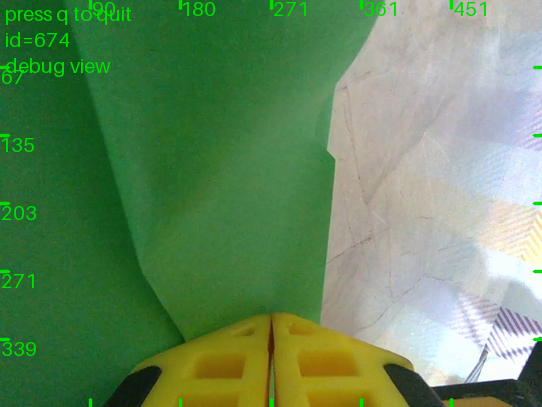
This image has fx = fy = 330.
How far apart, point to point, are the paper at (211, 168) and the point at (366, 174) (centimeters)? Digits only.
6.0
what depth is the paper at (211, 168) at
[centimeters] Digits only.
6.4
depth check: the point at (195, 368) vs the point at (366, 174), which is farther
point at (366, 174)
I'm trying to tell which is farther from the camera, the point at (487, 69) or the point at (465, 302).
point at (465, 302)
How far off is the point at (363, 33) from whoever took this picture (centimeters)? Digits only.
8.0
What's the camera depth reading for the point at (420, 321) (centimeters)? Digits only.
20.7
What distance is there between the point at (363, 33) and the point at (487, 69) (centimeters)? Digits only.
11.1
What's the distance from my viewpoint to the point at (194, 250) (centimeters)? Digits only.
6.7
